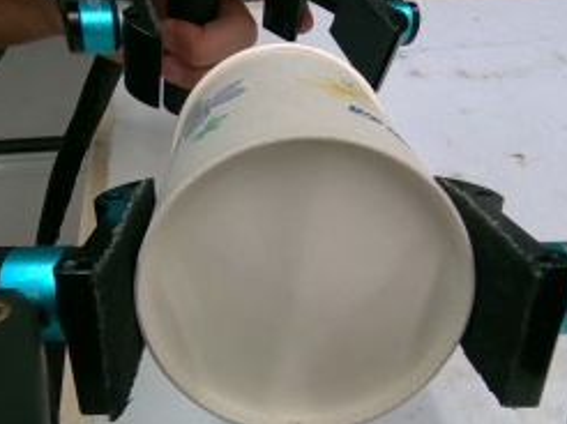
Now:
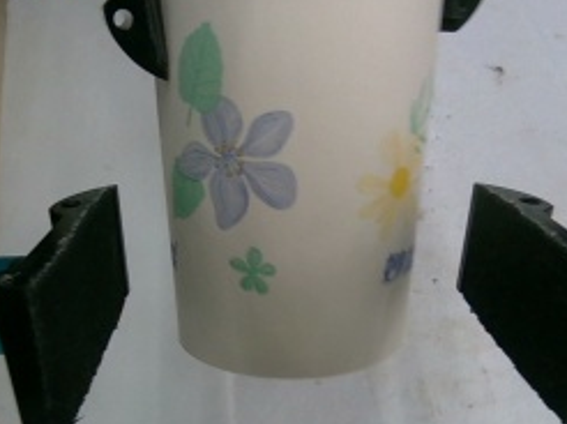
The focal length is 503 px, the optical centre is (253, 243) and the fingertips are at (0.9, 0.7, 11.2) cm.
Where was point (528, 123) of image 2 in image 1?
[560, 189]
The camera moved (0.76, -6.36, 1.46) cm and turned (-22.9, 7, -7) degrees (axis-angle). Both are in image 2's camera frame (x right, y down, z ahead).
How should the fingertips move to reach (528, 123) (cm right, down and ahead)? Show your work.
Same point in image 1: (560, 189)
Lens distortion: small
Without the rotation = (560, 189) rotated by (22.9, -7, 7) degrees = (527, 15)
Parallax in y = 15 - 123 = -108 px
Pixels from centre = 15 - 243 = -228 px
Depth = (focal length · move down - pixels from centre · move ahead) / parallax = (503 · (-6.36) - (-228) · 1.46) / (-108) = (-3199.08 - (-332.88)) / (-108) = -2866.2 / (-108) = 26.5 cm
Right of the camera ≈ 14.6 cm
Down from the camera ≈ -6.4 cm
From the fingertips = (right, down, depth) - fingertips = (14.6, -6.4, 26.5) - (0.9, 0.7, 11.2) = (13.7, -7.1, 15.3) cm
Between the fingers? no
